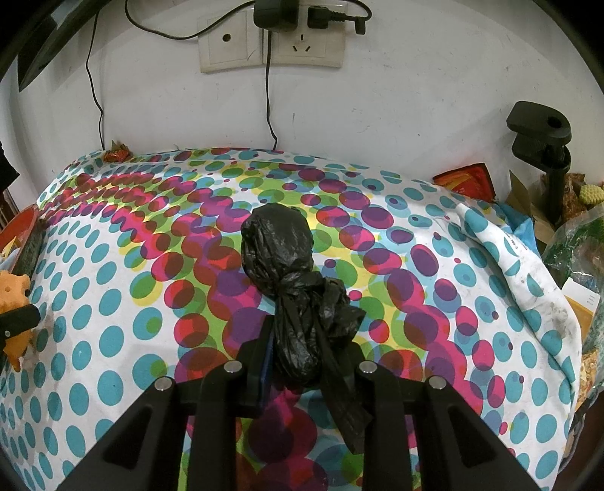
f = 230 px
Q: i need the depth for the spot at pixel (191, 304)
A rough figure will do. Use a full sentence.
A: The distance between the lens and the spot at pixel (191, 304) is 0.13 m.
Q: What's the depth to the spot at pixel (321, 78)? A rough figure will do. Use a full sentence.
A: The scene depth at the spot at pixel (321, 78) is 0.19 m.
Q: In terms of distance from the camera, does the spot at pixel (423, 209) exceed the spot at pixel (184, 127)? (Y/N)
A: N
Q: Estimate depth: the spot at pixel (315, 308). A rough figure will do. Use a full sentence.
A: In this image, the depth of the spot at pixel (315, 308) is roughly 0.10 m.
